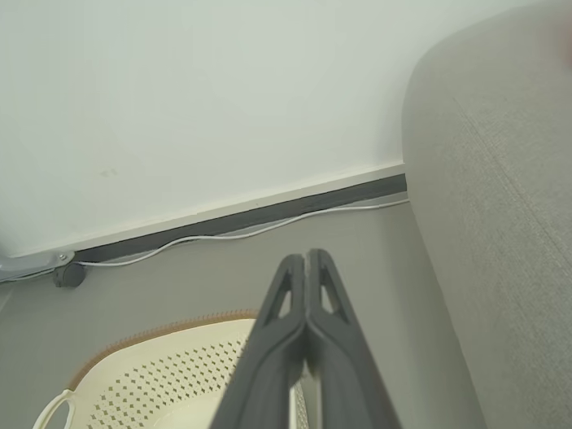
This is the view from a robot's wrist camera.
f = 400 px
Is pixel x=161, y=85 out past 30 centimetres from the camera? Write 1 for yes and 0 for no. 1
Is pixel x=300, y=186 out past 30 centimetres from the camera? Write 1 for yes and 0 for no. 1
Is pixel x=131, y=194 out past 200 centimetres from the camera? Write 1 for yes and 0 for no. 0
Is pixel x=403, y=59 out past 28 centimetres from the camera? Write 1 for yes and 0 for no. 1
Is pixel x=153, y=53 out past 40 centimetres from the camera? Write 1 for yes and 0 for no. 1
